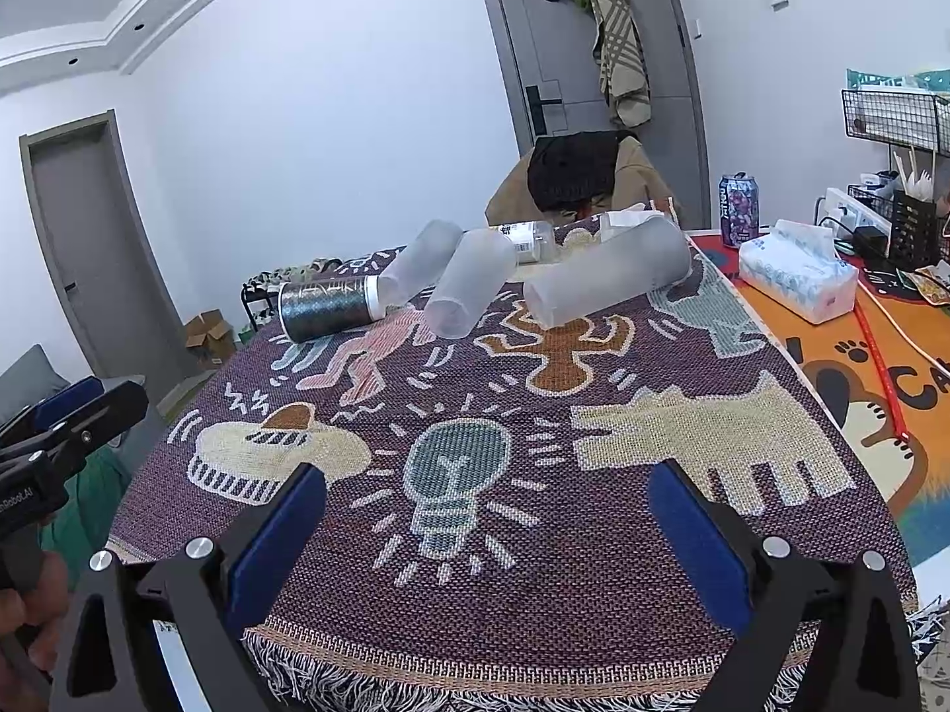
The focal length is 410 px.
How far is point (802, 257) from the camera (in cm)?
33.8
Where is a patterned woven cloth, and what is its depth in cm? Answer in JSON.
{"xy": [490, 586], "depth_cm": 19.7}
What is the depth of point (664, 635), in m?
0.15
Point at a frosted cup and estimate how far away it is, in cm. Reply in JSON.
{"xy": [482, 264], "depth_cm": 48.2}
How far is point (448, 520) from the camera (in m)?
0.24
